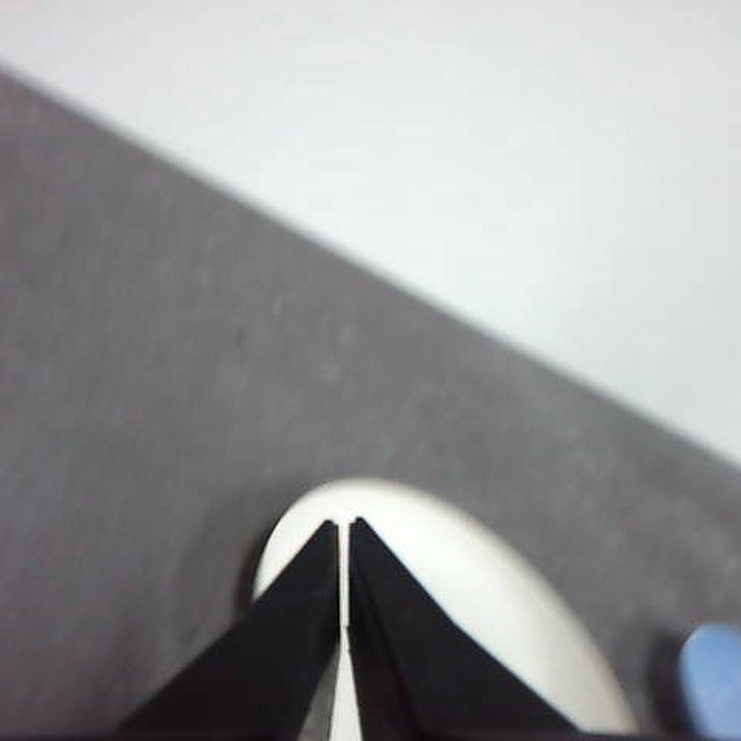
Input: Relative to the gripper, how far over to the left or right is the white plate at (x=488, y=602), in inches? Reply in plain English.
Output: The lateral offset of the white plate at (x=488, y=602) from the gripper fingertips is 3.1 inches right.
Input: How far does the white plate at (x=488, y=602) lie from the point of view of this shot, in inches? Reply in plain English.
Output: In camera coordinates, the white plate at (x=488, y=602) has a depth of 15.2 inches.
